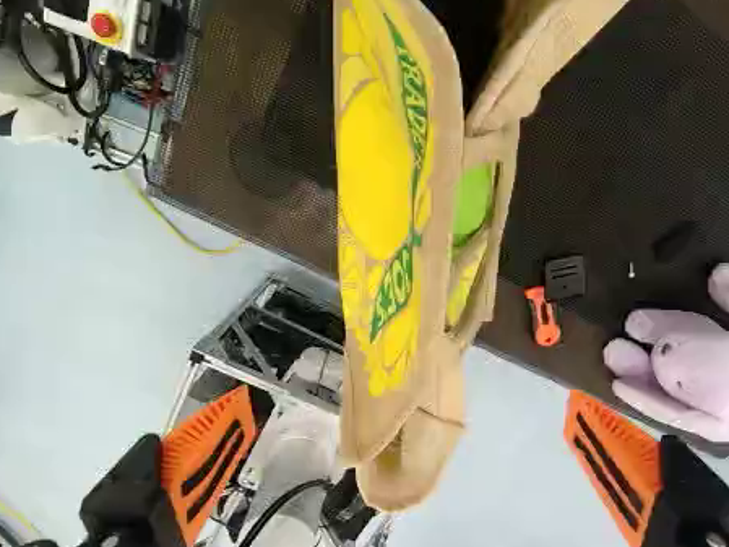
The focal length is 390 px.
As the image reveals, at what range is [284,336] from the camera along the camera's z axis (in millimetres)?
903

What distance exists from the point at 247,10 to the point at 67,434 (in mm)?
1657

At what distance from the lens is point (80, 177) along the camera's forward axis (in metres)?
1.220

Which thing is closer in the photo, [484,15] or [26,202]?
[484,15]

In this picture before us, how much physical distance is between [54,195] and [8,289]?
371 millimetres

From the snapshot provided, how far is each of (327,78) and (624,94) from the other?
1.232 feet

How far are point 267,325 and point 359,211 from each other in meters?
0.522

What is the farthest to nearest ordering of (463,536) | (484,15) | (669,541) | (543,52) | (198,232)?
1. (463,536)
2. (198,232)
3. (484,15)
4. (543,52)
5. (669,541)

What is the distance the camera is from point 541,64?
236 millimetres

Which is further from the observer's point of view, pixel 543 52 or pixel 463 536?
pixel 463 536

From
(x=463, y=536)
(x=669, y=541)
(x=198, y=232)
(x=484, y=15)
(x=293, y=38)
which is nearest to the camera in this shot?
(x=669, y=541)

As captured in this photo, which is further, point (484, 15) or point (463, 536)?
point (463, 536)

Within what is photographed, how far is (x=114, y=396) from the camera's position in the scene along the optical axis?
4.720 feet

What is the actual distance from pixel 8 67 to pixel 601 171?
0.847 meters

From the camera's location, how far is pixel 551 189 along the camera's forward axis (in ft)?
1.723

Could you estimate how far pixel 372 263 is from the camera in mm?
443

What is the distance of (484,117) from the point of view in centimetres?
25.3

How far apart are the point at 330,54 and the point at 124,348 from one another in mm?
1269

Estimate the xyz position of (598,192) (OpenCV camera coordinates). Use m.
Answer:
(0.325, -0.113, 0.520)

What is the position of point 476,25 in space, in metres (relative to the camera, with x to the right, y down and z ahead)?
(0.111, -0.241, 0.394)

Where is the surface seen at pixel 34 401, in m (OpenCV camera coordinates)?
(-1.167, 0.463, 1.462)

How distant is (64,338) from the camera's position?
1.380 meters

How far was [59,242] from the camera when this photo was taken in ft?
4.214
